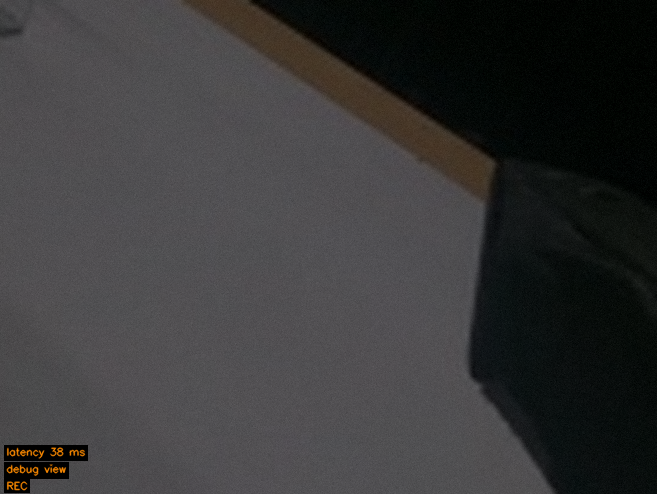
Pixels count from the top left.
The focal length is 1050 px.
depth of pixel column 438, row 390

roughly 35.9 cm

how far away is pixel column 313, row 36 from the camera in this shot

roughly 168.1 cm

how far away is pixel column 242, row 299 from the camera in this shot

roughly 35.2 cm

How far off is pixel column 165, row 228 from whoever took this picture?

roughly 36.7 cm

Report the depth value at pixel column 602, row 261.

roughly 8.6 cm

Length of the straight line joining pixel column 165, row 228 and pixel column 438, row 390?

roughly 10.5 cm

